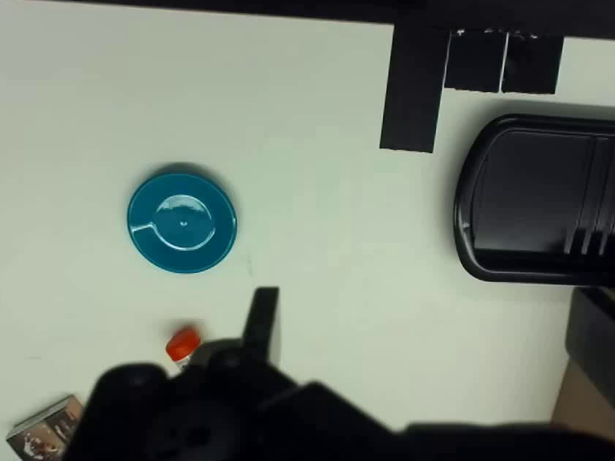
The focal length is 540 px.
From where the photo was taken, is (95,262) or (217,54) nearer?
(217,54)

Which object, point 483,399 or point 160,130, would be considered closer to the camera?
point 160,130

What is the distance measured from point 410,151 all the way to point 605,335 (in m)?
0.37

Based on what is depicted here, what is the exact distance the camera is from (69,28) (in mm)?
456

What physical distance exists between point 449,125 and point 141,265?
1.041 ft

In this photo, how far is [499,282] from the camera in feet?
1.74

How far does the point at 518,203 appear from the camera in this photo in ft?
1.66

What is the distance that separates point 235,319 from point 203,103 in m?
0.21

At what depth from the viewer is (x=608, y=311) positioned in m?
0.14

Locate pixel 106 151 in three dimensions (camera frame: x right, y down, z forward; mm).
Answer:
(-180, -71, 484)

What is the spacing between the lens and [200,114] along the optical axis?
47.8 centimetres

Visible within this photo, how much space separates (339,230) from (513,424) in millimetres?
293

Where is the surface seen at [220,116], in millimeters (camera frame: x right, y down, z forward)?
(-77, -102, 479)

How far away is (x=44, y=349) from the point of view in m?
0.54

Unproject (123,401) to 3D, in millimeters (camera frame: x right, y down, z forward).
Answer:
(-34, 32, 101)

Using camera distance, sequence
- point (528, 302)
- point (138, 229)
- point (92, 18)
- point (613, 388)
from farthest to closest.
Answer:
point (528, 302)
point (138, 229)
point (92, 18)
point (613, 388)

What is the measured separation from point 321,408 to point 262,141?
1.353ft

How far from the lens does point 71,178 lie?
49.0cm

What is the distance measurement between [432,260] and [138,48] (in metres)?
0.33

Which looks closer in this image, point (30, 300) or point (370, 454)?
point (370, 454)

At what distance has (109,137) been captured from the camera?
0.48 metres

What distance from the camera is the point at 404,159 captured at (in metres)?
0.49

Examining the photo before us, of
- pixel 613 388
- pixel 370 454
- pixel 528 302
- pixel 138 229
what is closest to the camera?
pixel 370 454
